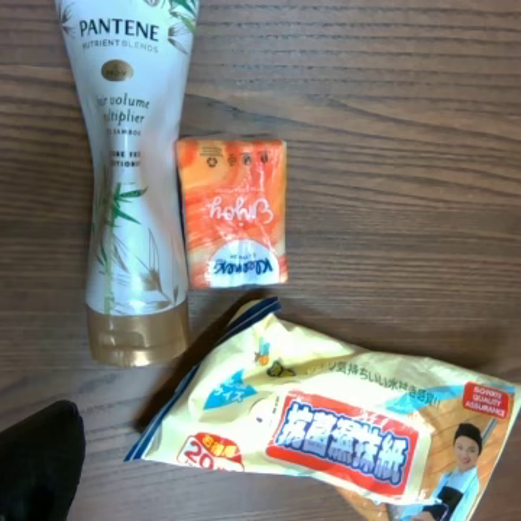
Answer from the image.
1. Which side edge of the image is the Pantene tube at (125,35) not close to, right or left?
right
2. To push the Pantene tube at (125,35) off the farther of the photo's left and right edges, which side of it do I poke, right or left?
left
